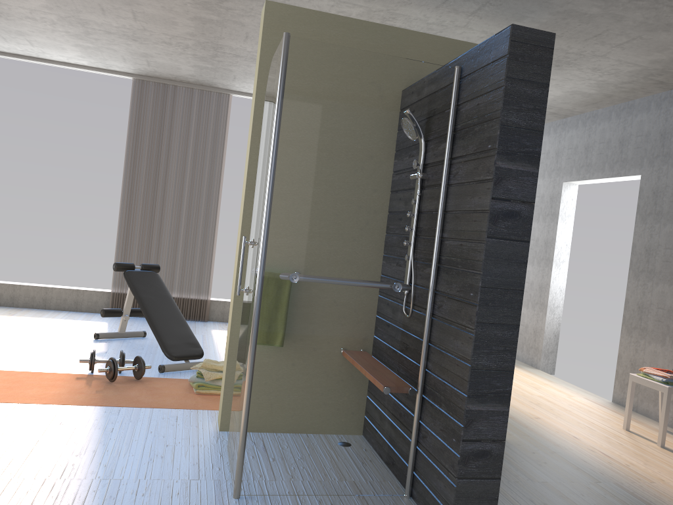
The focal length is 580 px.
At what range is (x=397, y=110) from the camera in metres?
2.68

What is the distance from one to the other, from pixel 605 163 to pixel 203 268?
4519 mm

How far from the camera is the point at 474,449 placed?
2.41 m

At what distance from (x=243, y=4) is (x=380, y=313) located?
8.63 ft

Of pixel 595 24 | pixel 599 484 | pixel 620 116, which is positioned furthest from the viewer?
pixel 620 116

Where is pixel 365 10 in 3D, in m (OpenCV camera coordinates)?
(0.20, -1.65, 3.99)

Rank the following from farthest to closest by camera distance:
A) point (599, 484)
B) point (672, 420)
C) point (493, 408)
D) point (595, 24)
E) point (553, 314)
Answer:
point (553, 314), point (672, 420), point (595, 24), point (599, 484), point (493, 408)

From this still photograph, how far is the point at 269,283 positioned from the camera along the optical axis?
2586 millimetres

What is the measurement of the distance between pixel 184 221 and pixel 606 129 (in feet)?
15.3

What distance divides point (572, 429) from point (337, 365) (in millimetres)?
2469

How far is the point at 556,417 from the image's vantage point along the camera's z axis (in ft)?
14.9

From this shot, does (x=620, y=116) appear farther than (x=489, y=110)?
Yes

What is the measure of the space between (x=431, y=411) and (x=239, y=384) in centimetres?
93

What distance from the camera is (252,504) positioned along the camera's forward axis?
2.58 m

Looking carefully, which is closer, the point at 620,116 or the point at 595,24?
the point at 595,24

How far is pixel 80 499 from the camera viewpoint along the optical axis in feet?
8.03

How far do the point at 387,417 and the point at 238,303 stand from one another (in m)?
1.14

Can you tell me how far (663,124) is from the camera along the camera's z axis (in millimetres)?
5013

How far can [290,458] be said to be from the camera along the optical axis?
2655mm

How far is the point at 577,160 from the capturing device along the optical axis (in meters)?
6.10

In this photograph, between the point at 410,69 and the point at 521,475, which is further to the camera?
the point at 521,475

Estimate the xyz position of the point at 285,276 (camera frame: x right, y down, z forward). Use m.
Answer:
(-0.23, 0.11, 2.60)

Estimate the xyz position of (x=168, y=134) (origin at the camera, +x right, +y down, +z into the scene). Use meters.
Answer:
(-1.95, -1.37, 6.77)
